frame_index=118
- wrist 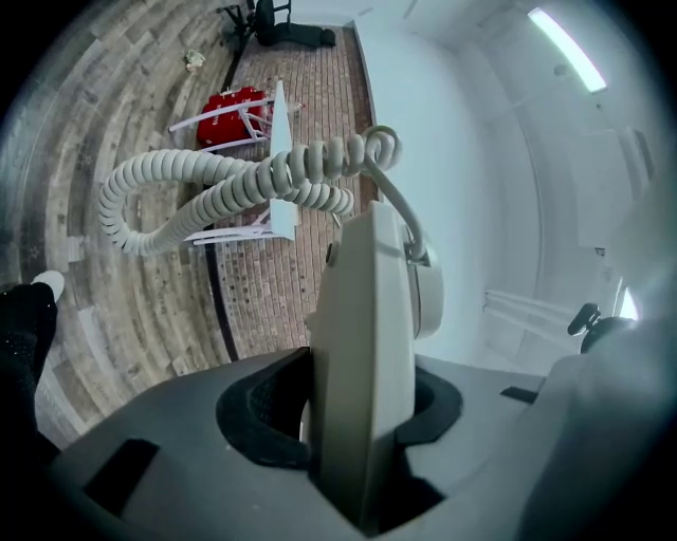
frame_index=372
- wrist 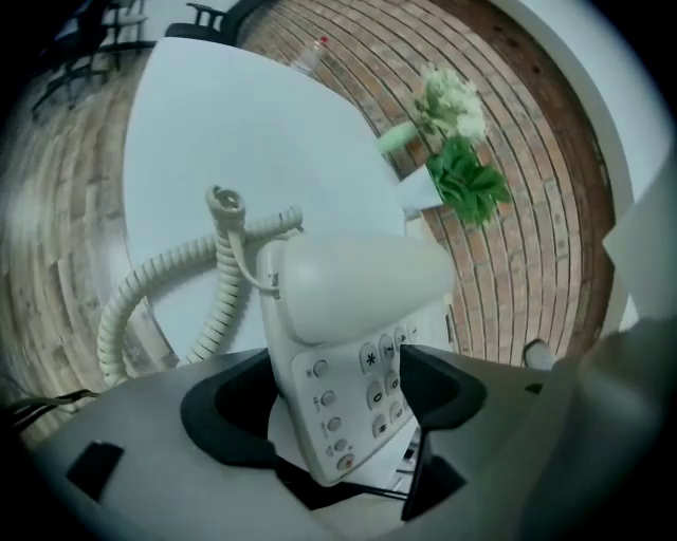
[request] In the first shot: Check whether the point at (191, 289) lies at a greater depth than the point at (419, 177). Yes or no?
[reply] no
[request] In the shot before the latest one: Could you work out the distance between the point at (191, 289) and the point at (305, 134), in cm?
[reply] roughly 146.5 cm
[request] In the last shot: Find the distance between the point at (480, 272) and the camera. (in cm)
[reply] That's 43.8 cm.
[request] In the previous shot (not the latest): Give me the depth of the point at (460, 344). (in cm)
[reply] Roughly 154.2 cm.
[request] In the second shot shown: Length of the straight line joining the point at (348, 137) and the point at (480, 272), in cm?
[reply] I'd say 56.9 cm.
